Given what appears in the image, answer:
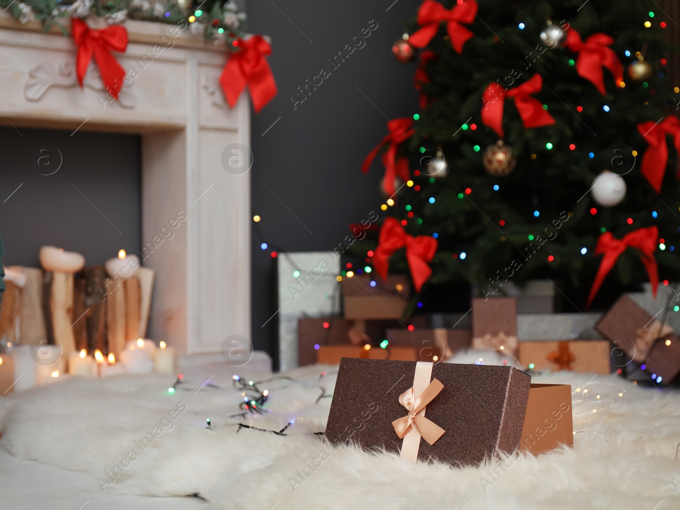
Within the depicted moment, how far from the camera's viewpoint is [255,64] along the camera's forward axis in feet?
9.47

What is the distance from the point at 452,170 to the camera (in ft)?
9.11

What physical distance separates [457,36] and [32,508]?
214 cm

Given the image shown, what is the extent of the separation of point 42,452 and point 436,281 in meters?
1.45

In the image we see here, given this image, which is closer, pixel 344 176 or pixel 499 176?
pixel 499 176

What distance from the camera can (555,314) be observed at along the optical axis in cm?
259

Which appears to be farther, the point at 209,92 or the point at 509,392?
the point at 209,92

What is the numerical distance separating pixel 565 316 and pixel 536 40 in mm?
984

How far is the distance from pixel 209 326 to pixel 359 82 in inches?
56.1

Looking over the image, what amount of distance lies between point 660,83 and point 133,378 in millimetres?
2171

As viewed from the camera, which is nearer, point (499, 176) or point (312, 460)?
point (312, 460)

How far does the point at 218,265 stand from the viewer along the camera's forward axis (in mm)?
2900

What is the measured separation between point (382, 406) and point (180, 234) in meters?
1.72

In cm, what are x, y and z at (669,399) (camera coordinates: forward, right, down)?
(189, 84, 37)

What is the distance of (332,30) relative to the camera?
3.45 m

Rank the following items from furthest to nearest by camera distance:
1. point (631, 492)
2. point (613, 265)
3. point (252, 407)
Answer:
point (613, 265)
point (252, 407)
point (631, 492)

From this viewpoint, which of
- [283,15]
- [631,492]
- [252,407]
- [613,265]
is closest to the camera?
[631,492]

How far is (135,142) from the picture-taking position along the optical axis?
317cm

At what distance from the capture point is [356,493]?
43.4 inches

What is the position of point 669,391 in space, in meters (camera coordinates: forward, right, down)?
(2.25, 1.01, 0.42)

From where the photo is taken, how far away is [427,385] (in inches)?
51.4

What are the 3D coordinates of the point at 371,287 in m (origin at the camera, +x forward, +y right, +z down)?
(2.85, 0.12, 0.13)

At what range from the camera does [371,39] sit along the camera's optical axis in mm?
3560
